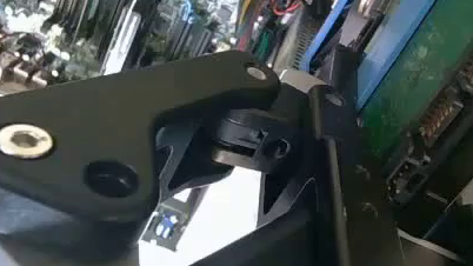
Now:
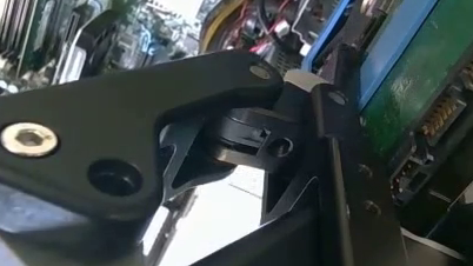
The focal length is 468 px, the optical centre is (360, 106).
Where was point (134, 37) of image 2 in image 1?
[174, 8]
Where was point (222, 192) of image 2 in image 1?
hidden
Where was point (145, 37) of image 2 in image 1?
[185, 7]
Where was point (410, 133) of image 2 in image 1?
moved
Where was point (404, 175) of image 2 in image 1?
moved
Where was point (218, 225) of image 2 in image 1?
hidden
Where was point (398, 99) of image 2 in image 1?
moved
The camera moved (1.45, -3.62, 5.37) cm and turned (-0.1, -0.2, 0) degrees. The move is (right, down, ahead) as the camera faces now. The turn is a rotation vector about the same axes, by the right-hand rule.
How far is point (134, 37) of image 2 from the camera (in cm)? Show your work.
Same point in image 1: (174, 8)
Lens distortion: small
Without the rotation = (174, 8) rotated by (0.1, 0.2, 0) degrees = (176, 7)
Disparity in x = 176 - 134 = 42 px
Pixels from centre = 176 - 360 = -184 px
Depth = (focal length × move right - pixels from centre × move ahead) / disparity = (468 × 1.45 - (-184) × 5.37) / 42 = (678.6 - (-988.08)) / 42 = 1666.68 / 42 = 39.7 cm
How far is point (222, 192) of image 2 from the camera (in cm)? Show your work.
Same point in image 1: hidden, so can't triangulate
Estimated depth ≈ 28.8 cm
